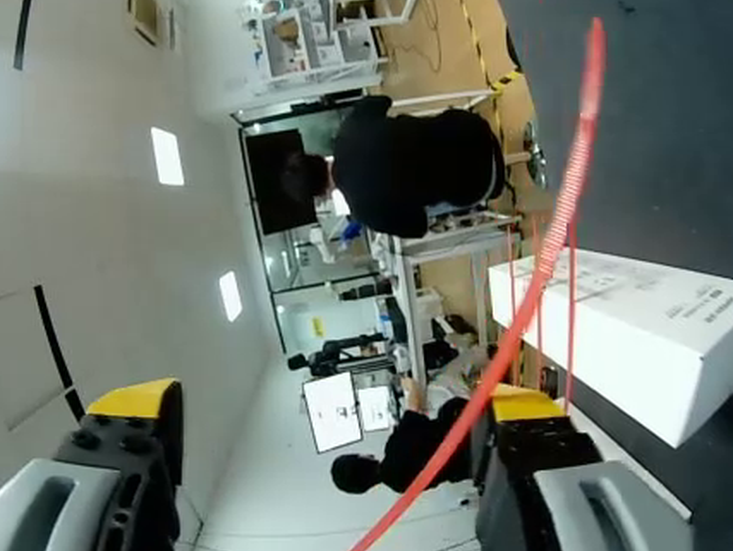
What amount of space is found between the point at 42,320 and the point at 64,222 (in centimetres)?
64.6

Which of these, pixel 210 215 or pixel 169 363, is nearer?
pixel 169 363

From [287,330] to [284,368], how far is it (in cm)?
67.4

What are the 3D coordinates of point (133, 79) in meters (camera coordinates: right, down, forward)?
(-2.115, -1.747, 2.438)

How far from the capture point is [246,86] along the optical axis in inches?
162.03

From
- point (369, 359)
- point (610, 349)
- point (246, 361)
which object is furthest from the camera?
point (246, 361)

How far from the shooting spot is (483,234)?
2.026 m

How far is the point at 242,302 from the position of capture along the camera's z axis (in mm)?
5208

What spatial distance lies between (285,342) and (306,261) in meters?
1.503

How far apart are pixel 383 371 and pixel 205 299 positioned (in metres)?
2.128

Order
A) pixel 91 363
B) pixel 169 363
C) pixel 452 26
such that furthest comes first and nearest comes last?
pixel 169 363 > pixel 452 26 > pixel 91 363

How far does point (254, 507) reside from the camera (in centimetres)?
272.7

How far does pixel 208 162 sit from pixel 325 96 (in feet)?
7.435

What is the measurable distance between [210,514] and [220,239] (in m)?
3.469

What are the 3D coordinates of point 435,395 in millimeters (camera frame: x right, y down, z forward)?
(397, 686, 1963)

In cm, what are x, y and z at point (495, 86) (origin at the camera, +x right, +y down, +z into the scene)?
(73.5, -100.2, 170.3)

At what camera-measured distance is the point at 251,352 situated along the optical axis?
5.170m

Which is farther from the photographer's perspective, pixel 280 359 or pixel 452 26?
pixel 280 359

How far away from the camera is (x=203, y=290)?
3.815 metres

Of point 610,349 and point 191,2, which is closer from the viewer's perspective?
point 610,349

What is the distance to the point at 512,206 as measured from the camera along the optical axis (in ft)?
6.562

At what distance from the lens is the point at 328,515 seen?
8.454 ft

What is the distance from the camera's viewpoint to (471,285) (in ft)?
9.955
